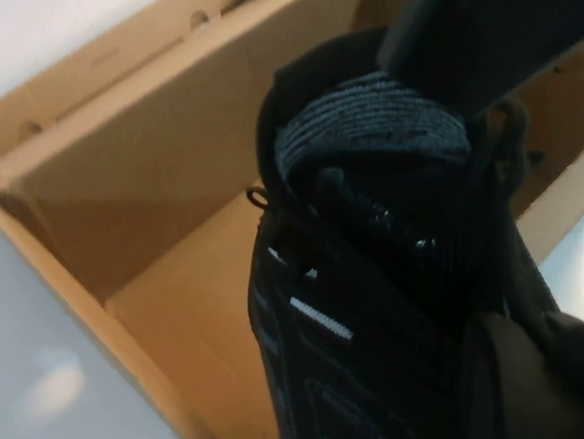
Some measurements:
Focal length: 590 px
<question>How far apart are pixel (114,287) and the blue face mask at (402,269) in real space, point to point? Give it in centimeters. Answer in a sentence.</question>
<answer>No blue face mask in view, so I can't say.</answer>
<question>Length of the straight line joining pixel (544,95) and pixel (181,356)? Give it in centimeters. Tell me briefly.</question>
<answer>Somewhere around 30.4 cm.</answer>
<question>Can you see the box floor?</question>
<answer>Yes.</answer>
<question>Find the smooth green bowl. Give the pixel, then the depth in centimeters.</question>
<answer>I can't answer that: there isn't a smooth green bowl in the photo.</answer>
